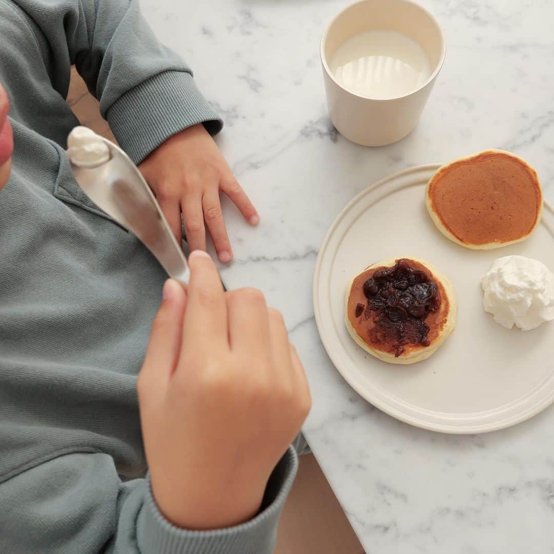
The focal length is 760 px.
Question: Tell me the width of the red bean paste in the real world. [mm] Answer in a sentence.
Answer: To fit around the red bean paste, the fingers should spread 52 millimetres.

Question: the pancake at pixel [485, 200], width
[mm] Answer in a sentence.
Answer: Measured across, the pancake at pixel [485, 200] comes to 75 millimetres.

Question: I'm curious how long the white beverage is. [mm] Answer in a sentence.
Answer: The longest side of the white beverage is approximately 66 millimetres.

